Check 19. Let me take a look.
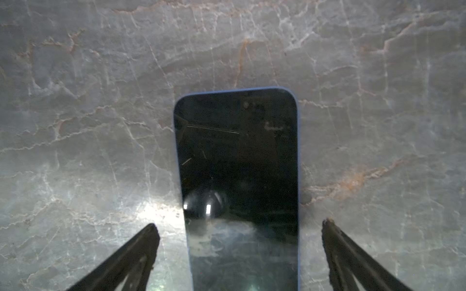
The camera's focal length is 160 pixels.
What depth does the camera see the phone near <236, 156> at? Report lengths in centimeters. Looks like 9.6 centimetres.
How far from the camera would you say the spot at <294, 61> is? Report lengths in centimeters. I'd say 9.5 centimetres.
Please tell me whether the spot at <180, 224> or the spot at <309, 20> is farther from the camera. That would be the spot at <180, 224>.
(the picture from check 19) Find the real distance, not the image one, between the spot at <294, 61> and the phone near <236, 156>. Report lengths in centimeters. It's about 6.1 centimetres.
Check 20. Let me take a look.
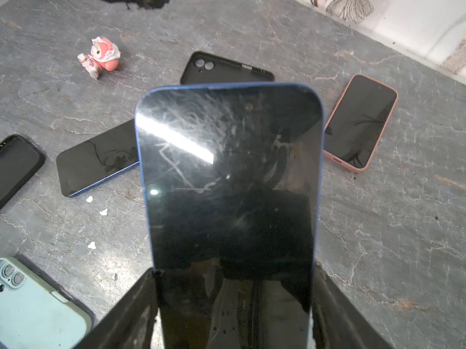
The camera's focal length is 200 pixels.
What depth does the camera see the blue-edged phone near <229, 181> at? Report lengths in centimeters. About 7.7 centimetres.
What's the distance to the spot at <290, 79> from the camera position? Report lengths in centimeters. 33.2 centimetres or so.
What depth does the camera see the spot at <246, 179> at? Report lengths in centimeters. That's 7.6 centimetres.
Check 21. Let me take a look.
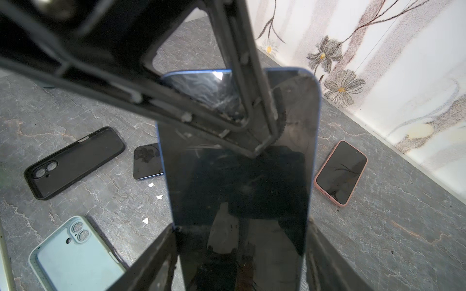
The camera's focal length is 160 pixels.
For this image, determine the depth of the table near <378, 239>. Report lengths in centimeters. Estimated at 31.6 centimetres.
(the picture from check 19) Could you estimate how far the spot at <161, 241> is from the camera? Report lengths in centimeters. Somewhere near 11.8 centimetres.
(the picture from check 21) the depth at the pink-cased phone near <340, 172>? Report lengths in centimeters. Approximately 37.1 centimetres.
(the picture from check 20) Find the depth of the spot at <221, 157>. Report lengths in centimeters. Somewhere near 7.5 centimetres.
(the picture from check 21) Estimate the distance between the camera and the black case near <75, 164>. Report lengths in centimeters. The camera is 32.0 centimetres from the black case near <75, 164>.
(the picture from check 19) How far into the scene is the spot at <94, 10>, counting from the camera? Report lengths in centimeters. Its depth is about 10.0 centimetres.
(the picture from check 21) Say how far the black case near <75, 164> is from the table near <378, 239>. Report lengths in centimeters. Close to 60.0 centimetres.
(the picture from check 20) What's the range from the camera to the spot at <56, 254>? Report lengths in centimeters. Roughly 26.0 centimetres from the viewpoint.
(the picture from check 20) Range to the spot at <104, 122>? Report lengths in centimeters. Looks like 31.4 centimetres.
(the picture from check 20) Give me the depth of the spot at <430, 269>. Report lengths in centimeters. Maybe 24.7 centimetres.
